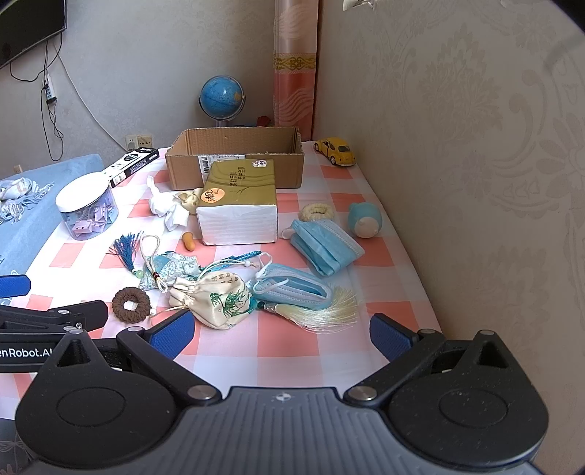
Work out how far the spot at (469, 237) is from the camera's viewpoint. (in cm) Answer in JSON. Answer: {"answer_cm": 23.0}
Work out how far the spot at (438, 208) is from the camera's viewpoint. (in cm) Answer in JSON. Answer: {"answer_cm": 28.2}
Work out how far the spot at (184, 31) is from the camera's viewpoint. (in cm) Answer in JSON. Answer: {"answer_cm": 93.8}
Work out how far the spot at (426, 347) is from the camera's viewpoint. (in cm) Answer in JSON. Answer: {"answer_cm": 7.5}
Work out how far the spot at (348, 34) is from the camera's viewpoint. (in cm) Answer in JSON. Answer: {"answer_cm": 49.2}
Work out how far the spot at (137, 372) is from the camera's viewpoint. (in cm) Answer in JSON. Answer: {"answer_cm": 7.0}
